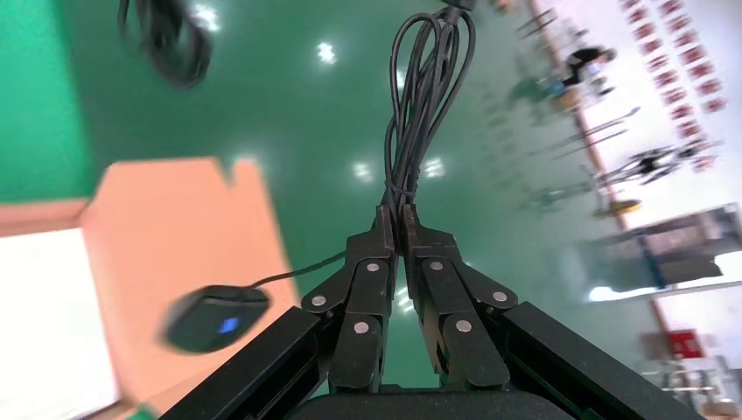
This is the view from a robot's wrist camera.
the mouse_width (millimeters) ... 110
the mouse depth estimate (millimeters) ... 484
